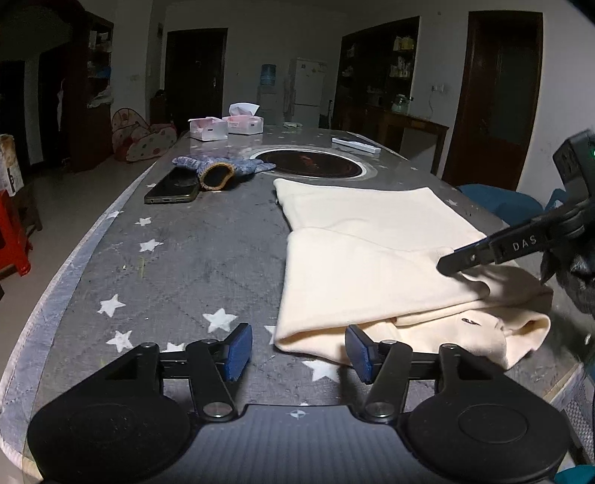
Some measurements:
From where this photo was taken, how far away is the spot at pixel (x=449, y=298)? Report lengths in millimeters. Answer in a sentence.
From where the picture was taken, the spot at pixel (x=449, y=298) is about 198 millimeters away.
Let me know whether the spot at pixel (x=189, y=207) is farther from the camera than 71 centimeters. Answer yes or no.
no
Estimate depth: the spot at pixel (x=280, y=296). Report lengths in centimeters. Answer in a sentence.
Along the camera's viewing axis, the spot at pixel (x=280, y=296) is 21.9 centimeters out.
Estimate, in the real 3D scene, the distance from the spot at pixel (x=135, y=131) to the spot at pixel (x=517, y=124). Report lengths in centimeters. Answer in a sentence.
The spot at pixel (x=135, y=131) and the spot at pixel (x=517, y=124) sit about 434.6 centimeters from each other.
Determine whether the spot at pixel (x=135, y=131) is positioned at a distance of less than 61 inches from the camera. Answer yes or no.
no
